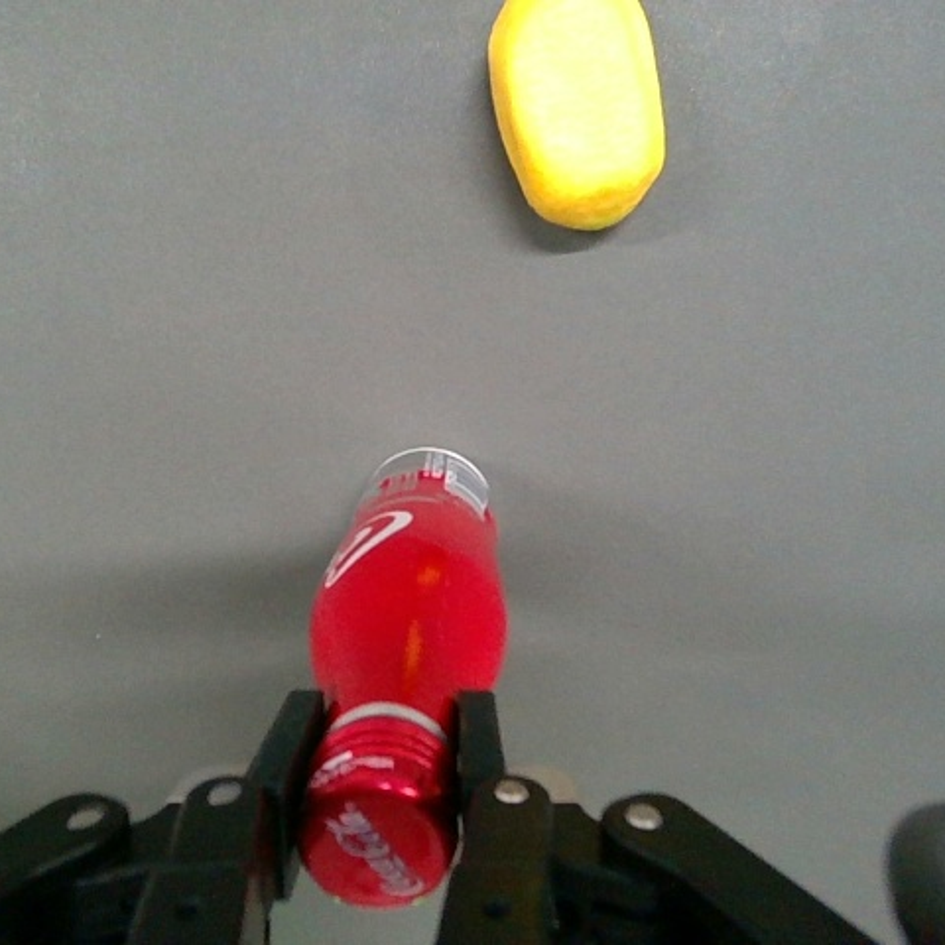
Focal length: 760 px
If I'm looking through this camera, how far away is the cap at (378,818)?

It's 4.6 inches away.

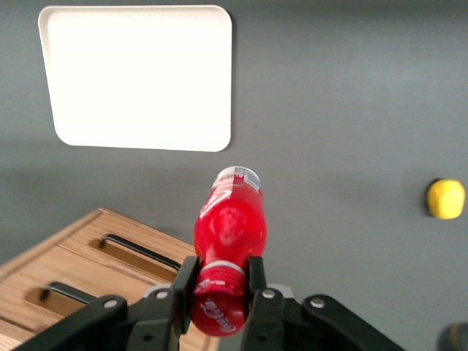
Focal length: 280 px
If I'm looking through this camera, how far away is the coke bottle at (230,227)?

It's 6.4 inches away.

